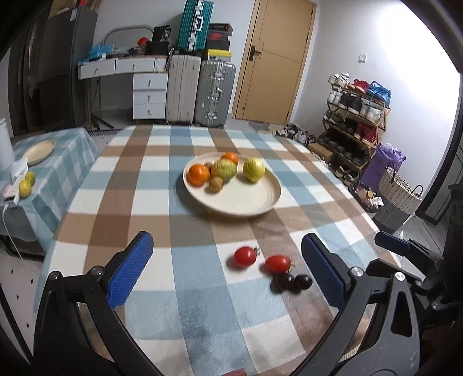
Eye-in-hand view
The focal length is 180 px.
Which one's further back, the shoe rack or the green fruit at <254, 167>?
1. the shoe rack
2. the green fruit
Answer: 1
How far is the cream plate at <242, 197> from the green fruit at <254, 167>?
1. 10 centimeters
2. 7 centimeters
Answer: 2
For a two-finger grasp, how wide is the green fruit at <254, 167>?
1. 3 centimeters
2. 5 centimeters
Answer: 2
